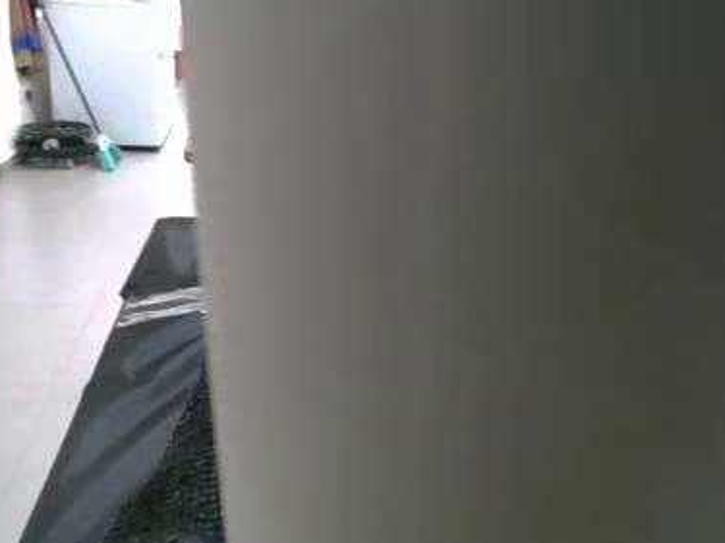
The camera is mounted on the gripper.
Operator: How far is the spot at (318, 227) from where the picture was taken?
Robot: 5.0 centimeters
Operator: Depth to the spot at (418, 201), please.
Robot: 4.7 centimeters
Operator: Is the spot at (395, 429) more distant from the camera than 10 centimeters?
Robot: no
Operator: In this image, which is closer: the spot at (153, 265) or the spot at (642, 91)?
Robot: the spot at (642, 91)
